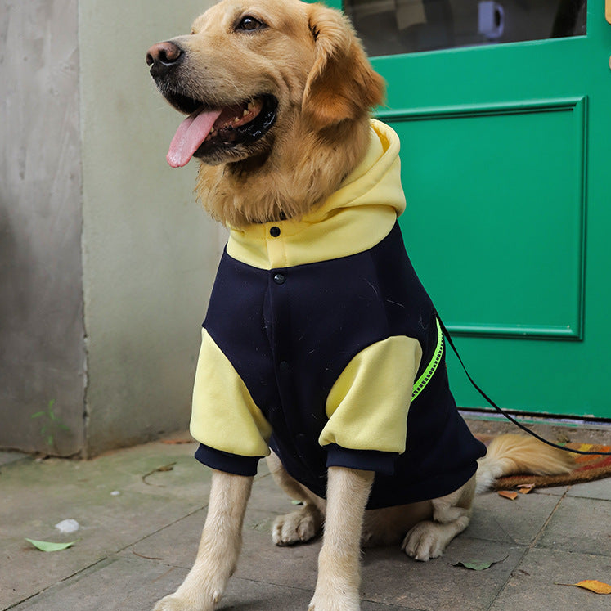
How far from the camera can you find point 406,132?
3.46 metres

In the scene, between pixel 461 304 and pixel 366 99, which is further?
pixel 461 304

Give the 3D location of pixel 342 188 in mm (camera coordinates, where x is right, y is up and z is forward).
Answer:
(92, 291, 1846)

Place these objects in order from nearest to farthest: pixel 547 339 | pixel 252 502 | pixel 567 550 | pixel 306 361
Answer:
pixel 306 361, pixel 567 550, pixel 252 502, pixel 547 339

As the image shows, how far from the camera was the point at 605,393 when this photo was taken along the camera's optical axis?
3.21m

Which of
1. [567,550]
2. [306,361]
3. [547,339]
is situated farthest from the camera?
[547,339]

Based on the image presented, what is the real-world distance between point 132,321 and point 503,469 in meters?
1.75

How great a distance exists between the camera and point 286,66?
186 cm

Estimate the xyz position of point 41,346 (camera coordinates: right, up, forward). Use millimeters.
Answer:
(-1168, -181, 3274)

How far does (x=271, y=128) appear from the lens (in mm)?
1858

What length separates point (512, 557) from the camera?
219 centimetres

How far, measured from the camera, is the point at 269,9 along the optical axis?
1.89 metres

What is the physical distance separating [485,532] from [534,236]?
1419mm

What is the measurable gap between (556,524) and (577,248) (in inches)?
50.0

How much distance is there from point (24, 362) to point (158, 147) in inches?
46.0

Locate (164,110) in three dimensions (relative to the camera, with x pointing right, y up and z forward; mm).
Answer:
(-673, 935, 3537)

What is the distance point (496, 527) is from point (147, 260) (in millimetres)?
1969

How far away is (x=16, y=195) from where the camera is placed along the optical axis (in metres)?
3.28

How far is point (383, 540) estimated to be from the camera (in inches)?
91.4

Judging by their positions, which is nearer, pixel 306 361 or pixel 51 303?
pixel 306 361

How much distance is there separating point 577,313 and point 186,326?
1.84 metres

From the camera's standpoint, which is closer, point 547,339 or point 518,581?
point 518,581

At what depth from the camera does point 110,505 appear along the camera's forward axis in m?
2.72
